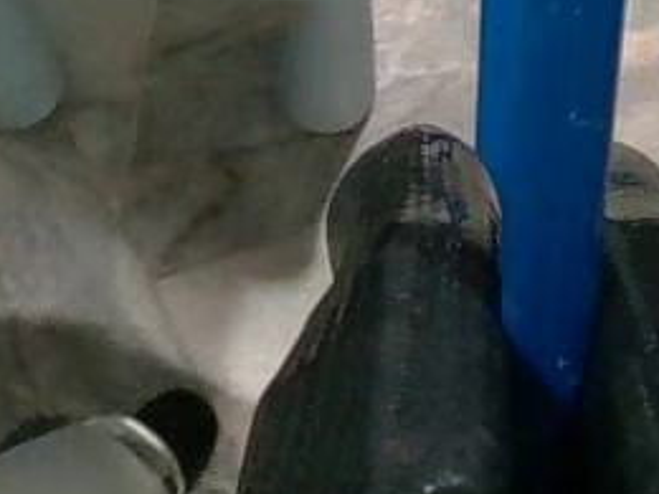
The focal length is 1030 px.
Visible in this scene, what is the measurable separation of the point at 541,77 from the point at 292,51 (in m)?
0.719

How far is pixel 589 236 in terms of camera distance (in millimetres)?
66

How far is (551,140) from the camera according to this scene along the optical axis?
0.211 feet

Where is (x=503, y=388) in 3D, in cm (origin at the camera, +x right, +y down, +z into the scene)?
(1.1, 0.9, 6.4)

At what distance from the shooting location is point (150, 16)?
2.834ft

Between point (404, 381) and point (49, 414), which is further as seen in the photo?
point (49, 414)

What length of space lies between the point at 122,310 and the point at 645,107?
1.555 feet

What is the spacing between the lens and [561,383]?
0.069 meters

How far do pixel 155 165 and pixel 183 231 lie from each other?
0.059m

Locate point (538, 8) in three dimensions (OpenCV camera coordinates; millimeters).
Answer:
(13, -15, 63)

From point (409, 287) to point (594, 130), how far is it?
16 mm

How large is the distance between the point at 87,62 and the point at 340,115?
214mm

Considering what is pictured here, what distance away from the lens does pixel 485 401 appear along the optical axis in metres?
0.062

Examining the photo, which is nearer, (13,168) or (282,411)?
(282,411)

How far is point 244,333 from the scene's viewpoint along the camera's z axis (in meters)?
0.830

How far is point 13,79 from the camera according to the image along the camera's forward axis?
76.5 centimetres

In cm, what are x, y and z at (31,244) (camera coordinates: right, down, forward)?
(-23.0, -0.4, 82.9)

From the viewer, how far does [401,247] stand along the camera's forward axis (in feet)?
0.236

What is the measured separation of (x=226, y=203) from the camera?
2.772 ft

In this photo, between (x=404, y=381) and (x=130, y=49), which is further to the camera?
(x=130, y=49)

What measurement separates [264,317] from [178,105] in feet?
0.617
